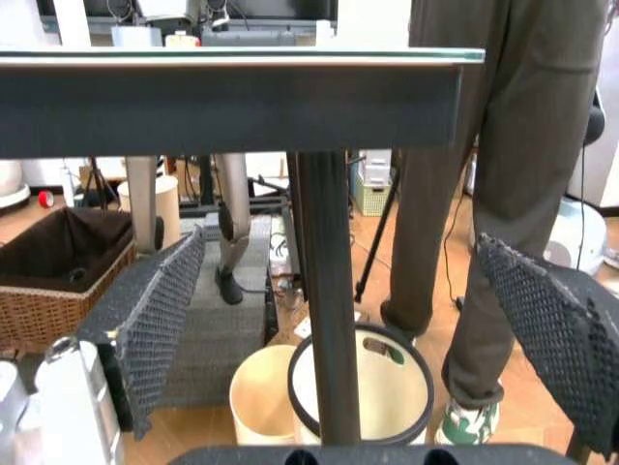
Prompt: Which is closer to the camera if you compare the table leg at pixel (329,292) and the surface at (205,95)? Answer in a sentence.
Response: Between the surface at (205,95) and the table leg at pixel (329,292), the nearer to the camera turns out to be the surface at (205,95).

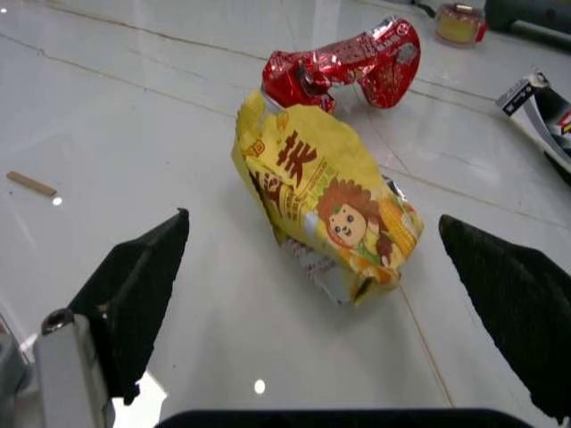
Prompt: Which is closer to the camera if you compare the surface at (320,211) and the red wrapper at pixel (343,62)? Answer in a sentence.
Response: Between the red wrapper at pixel (343,62) and the surface at (320,211), the nearer to the camera turns out to be the surface at (320,211).

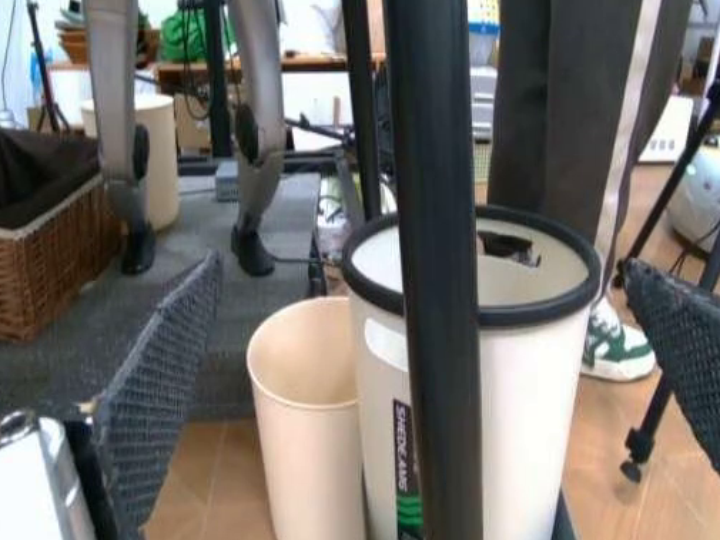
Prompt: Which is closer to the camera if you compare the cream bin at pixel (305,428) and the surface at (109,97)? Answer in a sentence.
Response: Between the surface at (109,97) and the cream bin at pixel (305,428), the nearer to the camera turns out to be the cream bin at pixel (305,428).

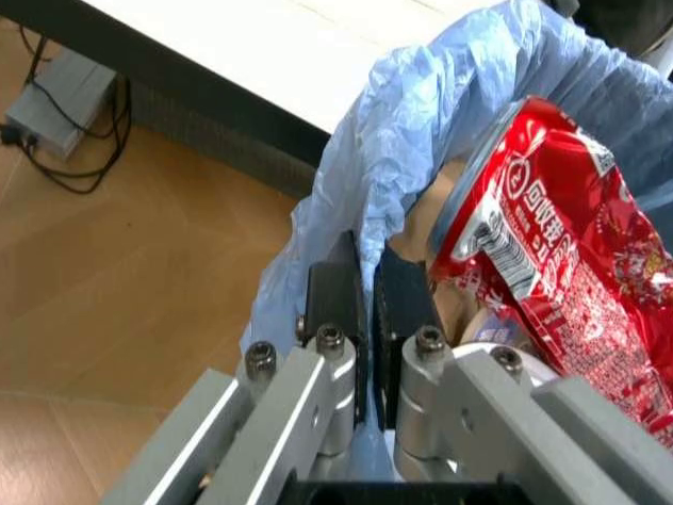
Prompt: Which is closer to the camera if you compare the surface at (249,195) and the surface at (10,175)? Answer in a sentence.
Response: Between the surface at (10,175) and the surface at (249,195), the nearer to the camera turns out to be the surface at (10,175).

